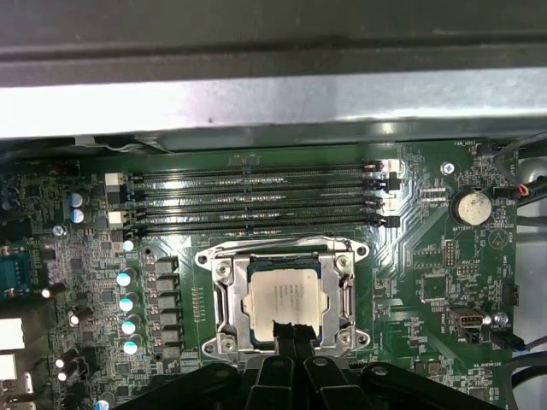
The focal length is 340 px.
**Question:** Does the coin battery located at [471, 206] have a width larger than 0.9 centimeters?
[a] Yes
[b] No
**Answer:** [a] Yes

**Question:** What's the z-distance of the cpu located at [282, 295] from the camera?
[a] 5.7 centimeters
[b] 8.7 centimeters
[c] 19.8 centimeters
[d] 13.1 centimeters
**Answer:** [c] 19.8 centimeters

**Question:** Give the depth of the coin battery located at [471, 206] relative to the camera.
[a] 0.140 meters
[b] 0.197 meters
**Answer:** [b] 0.197 meters

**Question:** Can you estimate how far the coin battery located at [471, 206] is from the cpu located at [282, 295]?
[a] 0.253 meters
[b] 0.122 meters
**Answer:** [b] 0.122 meters

